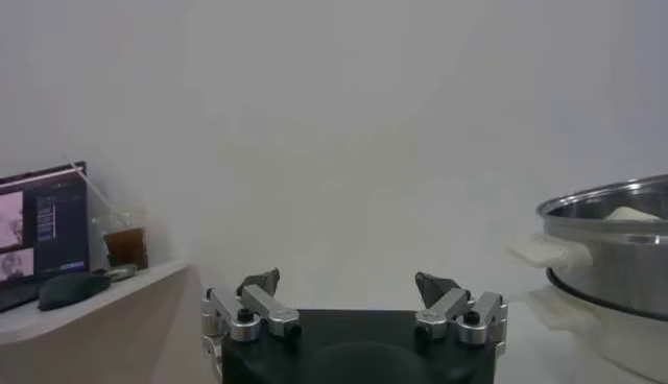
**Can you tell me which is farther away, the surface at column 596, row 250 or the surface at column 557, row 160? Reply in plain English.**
Comparing how far the surface at column 596, row 250 and the surface at column 557, row 160 are from the camera, the farther is the surface at column 557, row 160.

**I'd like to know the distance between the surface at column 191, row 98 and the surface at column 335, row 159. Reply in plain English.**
The surface at column 335, row 159 lies at a distance from the surface at column 191, row 98 of about 33.3 cm.

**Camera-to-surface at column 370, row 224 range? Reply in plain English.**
The range from the camera to the surface at column 370, row 224 is 68.6 cm.

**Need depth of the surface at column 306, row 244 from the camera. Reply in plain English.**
The depth at the surface at column 306, row 244 is 70.4 cm.

